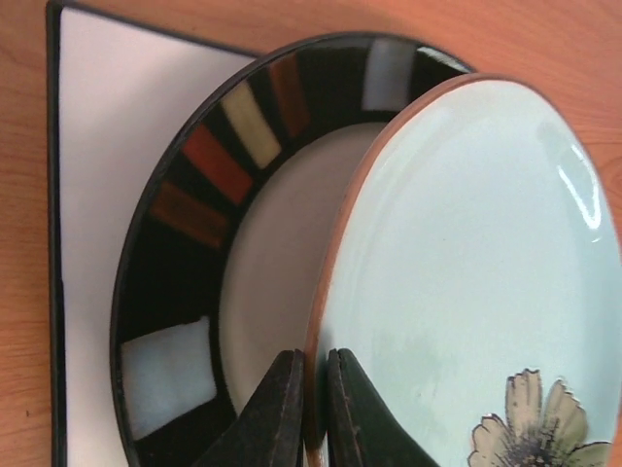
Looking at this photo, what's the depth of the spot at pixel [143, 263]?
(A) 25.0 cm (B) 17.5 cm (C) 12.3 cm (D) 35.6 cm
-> (C)
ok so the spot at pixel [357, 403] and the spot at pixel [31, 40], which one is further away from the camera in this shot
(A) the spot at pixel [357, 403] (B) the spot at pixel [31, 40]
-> (B)
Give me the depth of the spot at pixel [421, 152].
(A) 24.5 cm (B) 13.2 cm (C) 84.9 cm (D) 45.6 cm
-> (B)
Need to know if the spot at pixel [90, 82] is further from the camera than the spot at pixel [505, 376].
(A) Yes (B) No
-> (B)
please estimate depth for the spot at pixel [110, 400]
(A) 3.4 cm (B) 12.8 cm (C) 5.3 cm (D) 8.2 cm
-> (B)
